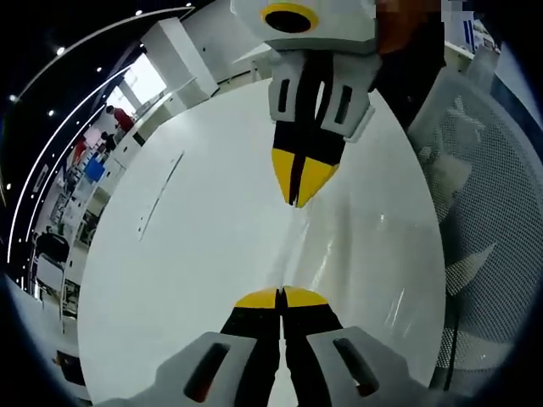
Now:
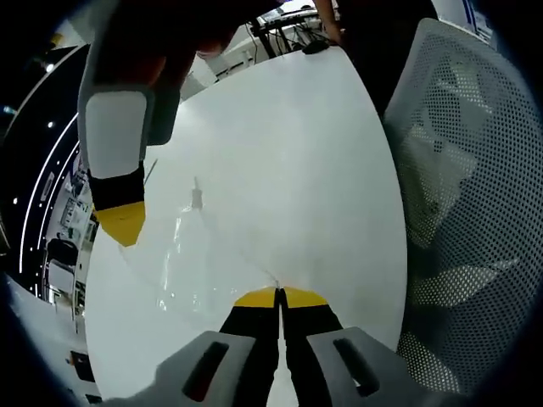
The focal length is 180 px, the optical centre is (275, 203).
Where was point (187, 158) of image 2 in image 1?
[229, 151]
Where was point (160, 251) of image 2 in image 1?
[211, 237]
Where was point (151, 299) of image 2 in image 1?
[197, 289]
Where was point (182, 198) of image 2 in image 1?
[235, 186]
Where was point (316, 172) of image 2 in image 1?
[369, 169]
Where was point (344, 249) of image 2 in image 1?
[399, 218]
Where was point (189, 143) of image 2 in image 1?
[228, 139]
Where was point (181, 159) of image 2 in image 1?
[221, 153]
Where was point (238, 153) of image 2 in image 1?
hidden
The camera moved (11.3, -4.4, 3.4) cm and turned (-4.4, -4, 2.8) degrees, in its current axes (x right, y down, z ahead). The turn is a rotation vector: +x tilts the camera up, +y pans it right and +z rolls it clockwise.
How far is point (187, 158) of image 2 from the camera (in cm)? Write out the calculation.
Match in image 1: (229, 151)
Lens distortion: too large to triangulate
Depth ≈ 35.6 cm
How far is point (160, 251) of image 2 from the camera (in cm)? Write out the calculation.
Match in image 1: (211, 237)
Lens distortion: too large to triangulate
Depth ≈ 25.3 cm
